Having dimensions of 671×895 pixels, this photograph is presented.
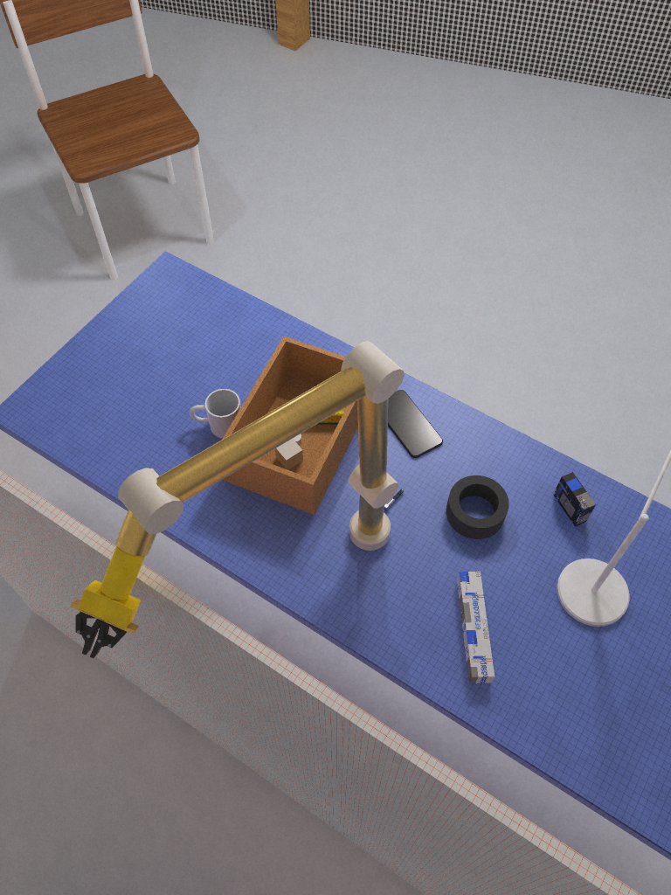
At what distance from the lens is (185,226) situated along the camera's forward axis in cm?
308.8

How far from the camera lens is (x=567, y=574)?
151.2 cm

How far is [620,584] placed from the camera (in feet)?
4.92

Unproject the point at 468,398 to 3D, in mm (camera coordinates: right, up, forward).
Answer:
(436, 159, 2658)

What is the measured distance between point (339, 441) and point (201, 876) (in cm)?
112.7

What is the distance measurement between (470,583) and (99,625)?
0.68 meters

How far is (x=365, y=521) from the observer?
148.8 cm

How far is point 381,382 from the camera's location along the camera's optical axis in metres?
1.09

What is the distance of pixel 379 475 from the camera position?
1340 millimetres

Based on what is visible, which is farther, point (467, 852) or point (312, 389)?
point (467, 852)

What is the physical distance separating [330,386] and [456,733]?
132.9 cm

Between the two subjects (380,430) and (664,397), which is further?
(664,397)

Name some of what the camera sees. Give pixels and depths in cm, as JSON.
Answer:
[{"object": "box", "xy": [574, 499], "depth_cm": 154.1}, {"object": "phone", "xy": [411, 426], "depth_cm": 169.6}]

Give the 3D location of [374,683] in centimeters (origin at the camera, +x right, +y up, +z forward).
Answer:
(10.4, -62.7, 216.2)

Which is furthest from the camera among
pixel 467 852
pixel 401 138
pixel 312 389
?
pixel 401 138

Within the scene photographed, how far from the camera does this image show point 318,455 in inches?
65.50

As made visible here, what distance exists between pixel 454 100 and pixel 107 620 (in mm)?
3078

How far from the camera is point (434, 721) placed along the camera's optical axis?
2.11m
